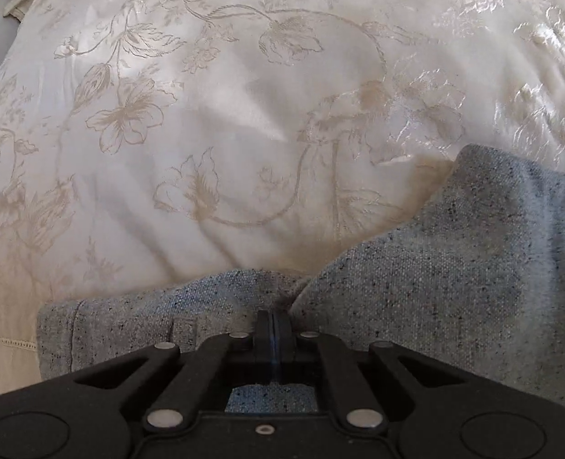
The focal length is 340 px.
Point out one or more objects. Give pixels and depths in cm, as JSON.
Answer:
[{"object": "cream embroidered bedspread", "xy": [217, 125], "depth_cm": 19.7}]

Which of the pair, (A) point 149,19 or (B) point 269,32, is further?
(A) point 149,19

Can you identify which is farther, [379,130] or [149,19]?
[149,19]

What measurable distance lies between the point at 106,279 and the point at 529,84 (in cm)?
29.1

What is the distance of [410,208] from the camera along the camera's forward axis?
6.14 inches

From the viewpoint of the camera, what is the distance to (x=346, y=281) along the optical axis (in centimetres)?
13.5

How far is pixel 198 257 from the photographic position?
0.576 feet

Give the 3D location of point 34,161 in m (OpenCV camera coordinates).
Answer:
(-0.224, -0.064, 0.241)

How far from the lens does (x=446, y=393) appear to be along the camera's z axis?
2.46 inches

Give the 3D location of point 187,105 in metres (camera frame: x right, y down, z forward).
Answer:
(-0.063, -0.084, 0.208)

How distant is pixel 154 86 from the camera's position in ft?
0.735

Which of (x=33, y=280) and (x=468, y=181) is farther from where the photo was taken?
(x=33, y=280)

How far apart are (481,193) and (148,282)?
0.177m

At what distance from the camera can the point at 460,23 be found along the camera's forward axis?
0.574ft

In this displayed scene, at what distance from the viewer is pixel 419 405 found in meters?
0.060

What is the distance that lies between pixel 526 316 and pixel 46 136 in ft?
1.217

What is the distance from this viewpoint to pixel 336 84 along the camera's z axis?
184mm

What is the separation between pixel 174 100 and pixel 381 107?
137 millimetres
